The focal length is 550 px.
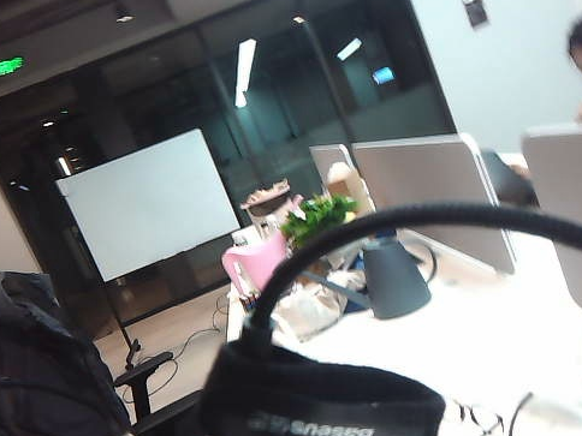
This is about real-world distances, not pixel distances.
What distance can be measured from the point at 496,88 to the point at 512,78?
0.436ft

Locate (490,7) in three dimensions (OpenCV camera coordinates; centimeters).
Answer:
(146.3, -154.6, 405.7)

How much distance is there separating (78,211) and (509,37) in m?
3.570

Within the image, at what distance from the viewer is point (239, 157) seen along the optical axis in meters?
5.633

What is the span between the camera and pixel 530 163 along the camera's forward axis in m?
0.918

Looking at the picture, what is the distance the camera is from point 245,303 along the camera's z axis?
5.924ft

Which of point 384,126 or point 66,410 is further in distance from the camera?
point 384,126

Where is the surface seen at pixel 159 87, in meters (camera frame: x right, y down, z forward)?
(-1.318, -1.312, 5.530)

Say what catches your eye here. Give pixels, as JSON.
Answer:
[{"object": "charger cable", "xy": [446, 222]}]

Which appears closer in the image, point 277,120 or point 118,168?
point 118,168

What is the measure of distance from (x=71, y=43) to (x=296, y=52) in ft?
7.204

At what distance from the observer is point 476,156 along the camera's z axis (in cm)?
116.5

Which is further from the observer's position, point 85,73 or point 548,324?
point 85,73

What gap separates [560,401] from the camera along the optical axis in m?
0.756

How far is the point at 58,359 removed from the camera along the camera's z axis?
1563mm

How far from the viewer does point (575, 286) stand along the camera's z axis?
939mm

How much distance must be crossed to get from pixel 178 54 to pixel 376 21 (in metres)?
1.990

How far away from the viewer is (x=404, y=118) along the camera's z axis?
218.64 inches
